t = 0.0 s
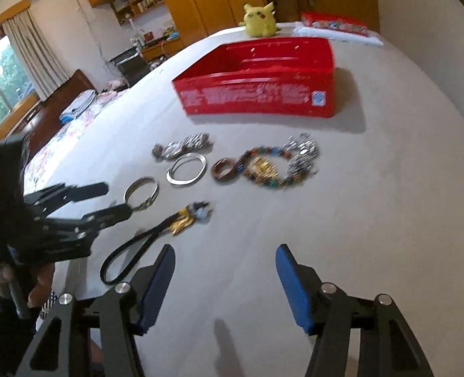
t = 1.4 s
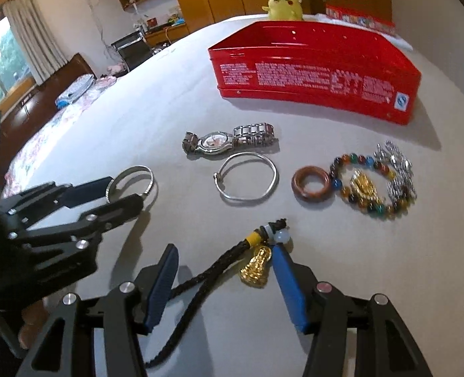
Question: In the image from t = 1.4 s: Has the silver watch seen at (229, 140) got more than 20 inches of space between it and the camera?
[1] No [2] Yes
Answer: 1

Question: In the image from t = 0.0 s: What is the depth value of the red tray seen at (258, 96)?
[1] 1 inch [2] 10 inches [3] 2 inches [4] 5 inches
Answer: 2

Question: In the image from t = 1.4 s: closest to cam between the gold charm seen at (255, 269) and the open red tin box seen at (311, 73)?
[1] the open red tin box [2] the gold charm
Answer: 2

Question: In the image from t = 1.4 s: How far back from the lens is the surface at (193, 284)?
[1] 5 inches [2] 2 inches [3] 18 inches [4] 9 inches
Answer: 1

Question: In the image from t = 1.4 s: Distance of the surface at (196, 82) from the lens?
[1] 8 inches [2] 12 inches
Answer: 2

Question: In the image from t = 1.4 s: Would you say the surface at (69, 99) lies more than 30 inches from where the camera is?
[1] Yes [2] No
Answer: 1

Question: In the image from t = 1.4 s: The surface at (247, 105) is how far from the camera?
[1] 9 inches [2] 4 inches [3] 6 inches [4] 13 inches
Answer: 1

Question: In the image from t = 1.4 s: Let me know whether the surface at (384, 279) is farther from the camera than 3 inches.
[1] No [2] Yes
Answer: 2

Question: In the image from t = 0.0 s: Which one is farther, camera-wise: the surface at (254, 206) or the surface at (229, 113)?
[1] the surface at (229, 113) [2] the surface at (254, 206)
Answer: 1

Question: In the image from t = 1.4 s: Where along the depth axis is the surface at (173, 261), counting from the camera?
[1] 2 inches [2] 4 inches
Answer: 2

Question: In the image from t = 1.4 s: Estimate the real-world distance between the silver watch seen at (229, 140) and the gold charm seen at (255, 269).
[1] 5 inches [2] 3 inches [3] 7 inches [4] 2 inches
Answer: 1

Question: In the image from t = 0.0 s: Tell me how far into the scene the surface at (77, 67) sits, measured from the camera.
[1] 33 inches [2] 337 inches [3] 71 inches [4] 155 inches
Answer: 3

